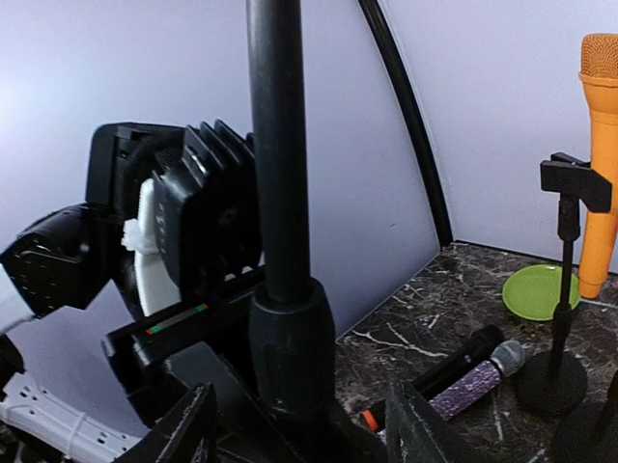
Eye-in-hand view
To avoid the purple glitter microphone seen at <507, 359>, the gripper should sidestep left.
From the black microphone seen at <477, 349>, the jaws are off to the left as seen in the photo.
